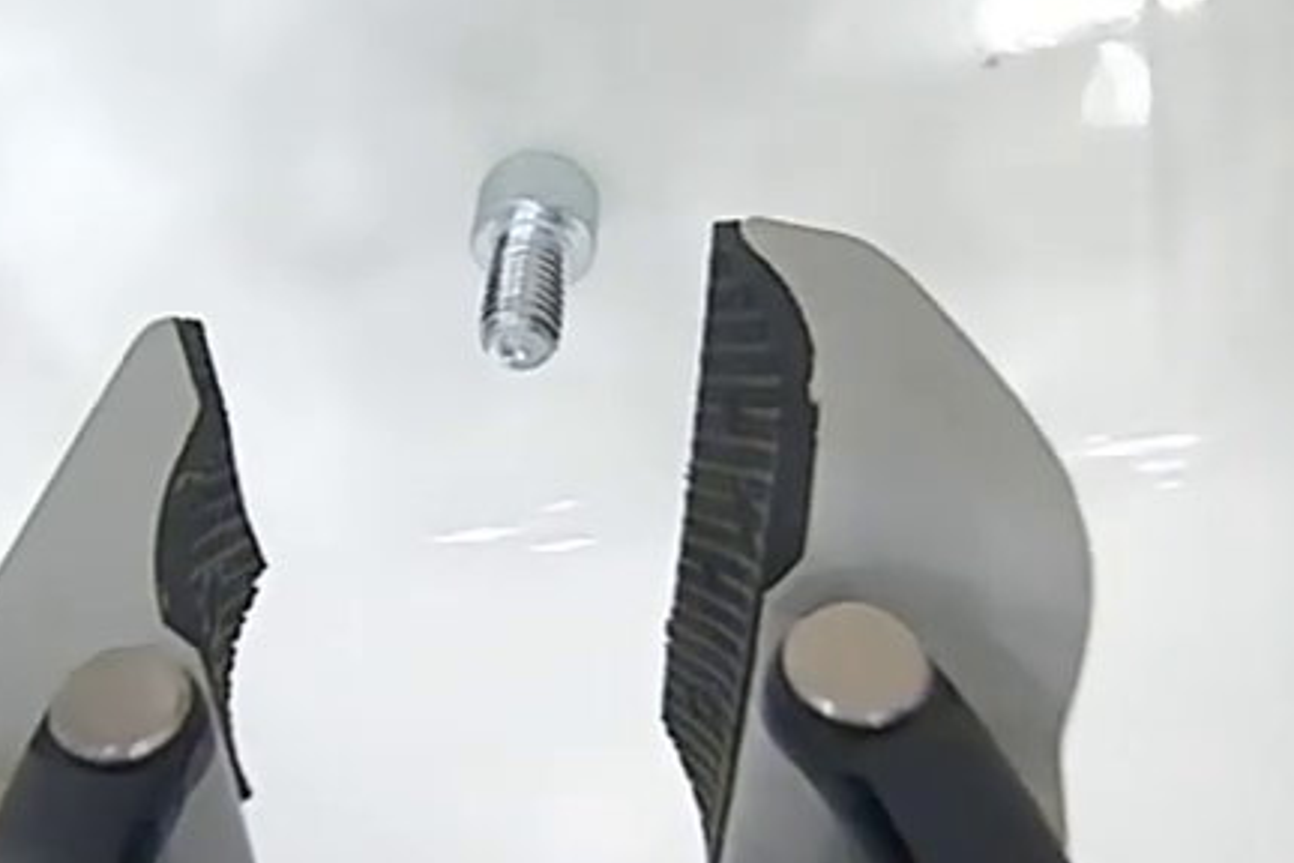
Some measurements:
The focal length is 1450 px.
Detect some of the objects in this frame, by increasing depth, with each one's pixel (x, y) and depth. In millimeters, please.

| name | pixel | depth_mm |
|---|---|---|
| silver metal screw | [118, 708] | 86 |
| silver metal screw | [537, 214] | 147 |

